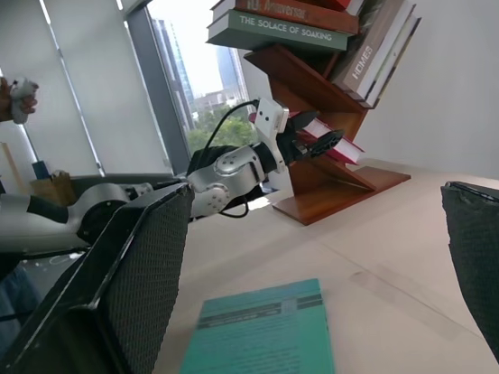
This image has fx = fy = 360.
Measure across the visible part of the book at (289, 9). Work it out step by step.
True size ≈ 24.8 cm
Opposite edges: (218, 3), (355, 16)
Size in the image = sqrt((355 - 218)^2 + (16 - 3)^2) = 138 px
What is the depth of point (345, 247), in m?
0.562
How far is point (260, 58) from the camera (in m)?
0.702
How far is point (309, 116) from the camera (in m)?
0.585
